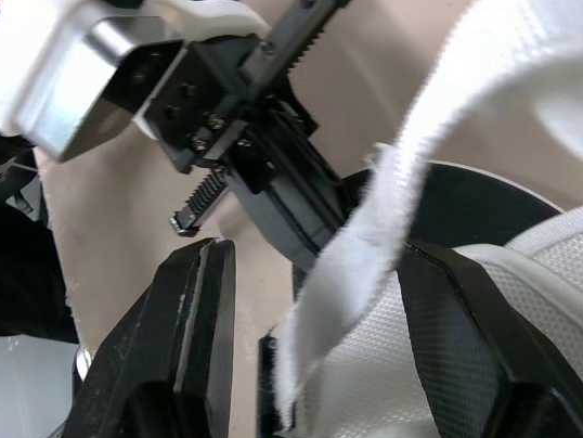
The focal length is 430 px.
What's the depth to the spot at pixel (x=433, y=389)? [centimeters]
8.0 centimeters
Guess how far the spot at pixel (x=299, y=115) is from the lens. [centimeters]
17.1 centimeters
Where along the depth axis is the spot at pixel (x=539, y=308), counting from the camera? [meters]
0.097 meters
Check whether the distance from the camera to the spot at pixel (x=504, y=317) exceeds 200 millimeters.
No
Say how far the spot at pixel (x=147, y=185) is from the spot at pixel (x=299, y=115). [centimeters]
11.9 centimeters
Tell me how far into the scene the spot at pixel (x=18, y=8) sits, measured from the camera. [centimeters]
9.2 centimeters
